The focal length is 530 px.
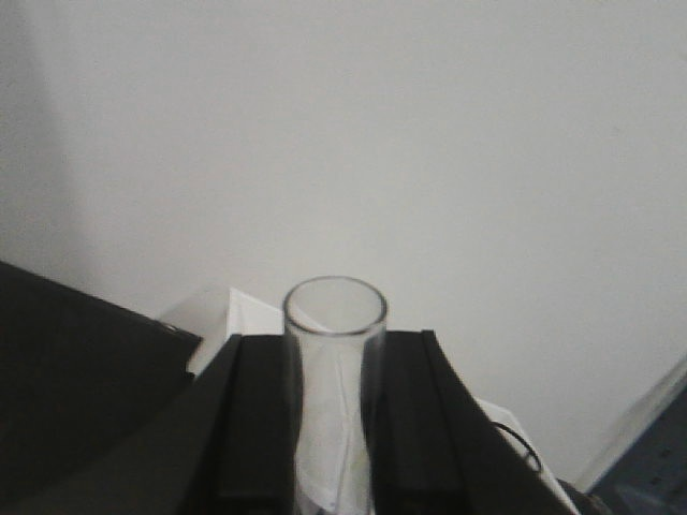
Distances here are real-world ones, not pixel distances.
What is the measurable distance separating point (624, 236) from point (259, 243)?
530 millimetres

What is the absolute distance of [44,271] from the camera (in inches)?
26.14

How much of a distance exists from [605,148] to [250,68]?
1.587 feet

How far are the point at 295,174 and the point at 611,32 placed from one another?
1.415 feet

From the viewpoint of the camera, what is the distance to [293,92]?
628 millimetres

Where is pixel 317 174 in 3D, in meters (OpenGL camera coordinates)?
(-0.020, 0.082, -0.671)

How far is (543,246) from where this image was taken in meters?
0.768

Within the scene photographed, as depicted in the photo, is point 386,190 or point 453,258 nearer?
point 386,190

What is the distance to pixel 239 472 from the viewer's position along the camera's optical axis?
7.9 cm

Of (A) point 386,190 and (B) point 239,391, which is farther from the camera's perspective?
(A) point 386,190

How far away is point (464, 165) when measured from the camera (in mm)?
700

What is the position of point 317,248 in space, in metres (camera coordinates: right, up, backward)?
(-0.021, -0.013, -0.711)

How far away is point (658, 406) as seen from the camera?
91.5cm

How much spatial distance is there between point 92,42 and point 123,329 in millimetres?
334

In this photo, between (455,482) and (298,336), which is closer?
(455,482)

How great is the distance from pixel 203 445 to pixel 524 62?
0.685 m

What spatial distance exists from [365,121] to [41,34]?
0.368m

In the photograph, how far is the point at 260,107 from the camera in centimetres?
62.9

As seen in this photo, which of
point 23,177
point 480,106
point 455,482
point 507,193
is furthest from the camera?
point 507,193

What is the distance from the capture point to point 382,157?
0.676m

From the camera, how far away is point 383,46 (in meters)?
0.625

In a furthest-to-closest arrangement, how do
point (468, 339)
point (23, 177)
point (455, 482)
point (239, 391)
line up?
point (468, 339)
point (23, 177)
point (239, 391)
point (455, 482)

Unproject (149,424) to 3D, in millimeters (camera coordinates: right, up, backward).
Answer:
(-29, -29, -84)
